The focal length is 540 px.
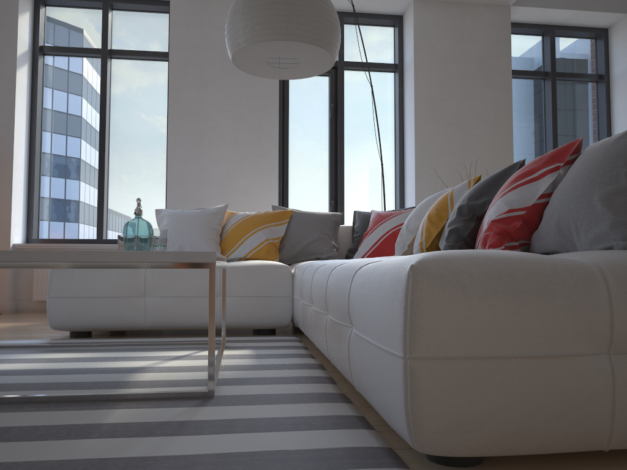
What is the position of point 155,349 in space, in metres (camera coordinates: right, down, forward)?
(-0.74, 0.53, 2.53)

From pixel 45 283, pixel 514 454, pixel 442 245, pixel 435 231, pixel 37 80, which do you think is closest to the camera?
pixel 514 454

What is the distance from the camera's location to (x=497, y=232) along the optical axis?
1.87 m

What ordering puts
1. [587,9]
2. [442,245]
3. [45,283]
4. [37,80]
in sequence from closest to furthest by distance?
1. [442,245]
2. [45,283]
3. [37,80]
4. [587,9]

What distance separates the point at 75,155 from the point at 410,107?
3.29 m

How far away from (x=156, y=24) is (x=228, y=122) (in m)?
1.39

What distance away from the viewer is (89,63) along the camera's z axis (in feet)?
17.4

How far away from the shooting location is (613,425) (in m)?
1.04

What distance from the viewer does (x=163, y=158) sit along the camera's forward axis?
533 centimetres

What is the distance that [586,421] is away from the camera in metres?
1.03

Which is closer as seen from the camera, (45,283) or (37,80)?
(45,283)

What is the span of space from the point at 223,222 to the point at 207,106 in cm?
150

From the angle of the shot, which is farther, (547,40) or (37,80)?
(547,40)

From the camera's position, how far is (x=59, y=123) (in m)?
5.23

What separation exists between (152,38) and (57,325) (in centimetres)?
345

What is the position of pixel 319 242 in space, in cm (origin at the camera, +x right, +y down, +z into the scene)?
(4, 5, 381)

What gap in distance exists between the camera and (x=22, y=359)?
2.26m

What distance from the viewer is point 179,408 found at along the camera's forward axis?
1.48 metres

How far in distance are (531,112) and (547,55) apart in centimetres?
63

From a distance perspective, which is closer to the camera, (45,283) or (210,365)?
(210,365)

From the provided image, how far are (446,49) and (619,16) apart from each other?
196cm

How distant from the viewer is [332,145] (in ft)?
18.1

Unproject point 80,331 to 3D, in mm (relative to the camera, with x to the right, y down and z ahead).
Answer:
(-1309, 545, 3051)
